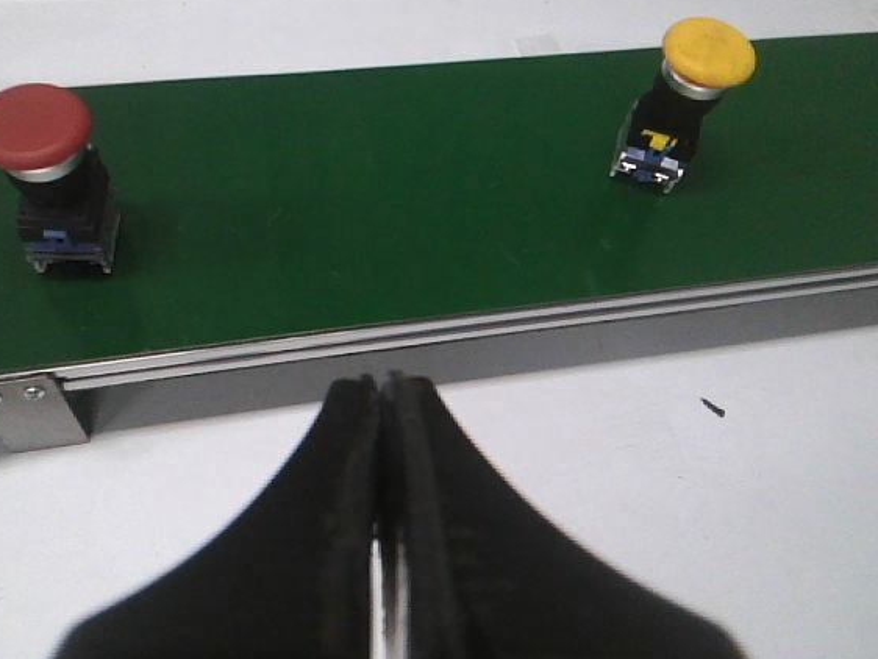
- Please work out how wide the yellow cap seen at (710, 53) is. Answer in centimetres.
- About 3.6 cm across.
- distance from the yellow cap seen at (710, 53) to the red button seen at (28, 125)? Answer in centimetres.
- Around 26.3 cm.
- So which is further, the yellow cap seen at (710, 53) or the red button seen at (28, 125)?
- The yellow cap is deeper.
